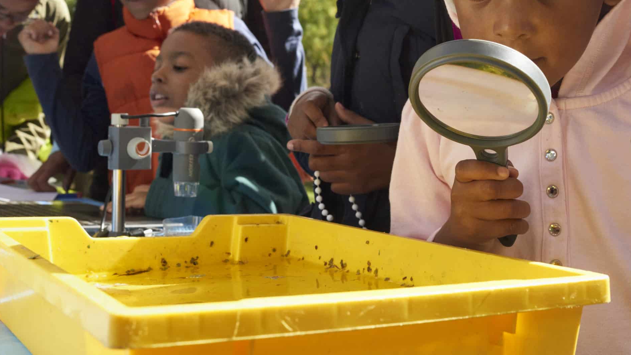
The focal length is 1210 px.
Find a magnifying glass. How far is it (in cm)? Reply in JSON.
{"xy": [480, 98], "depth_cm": 100.0}
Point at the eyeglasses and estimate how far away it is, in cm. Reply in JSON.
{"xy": [9, 16], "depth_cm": 215.7}
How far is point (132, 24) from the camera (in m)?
1.916
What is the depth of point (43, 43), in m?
1.872
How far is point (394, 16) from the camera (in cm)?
135.3
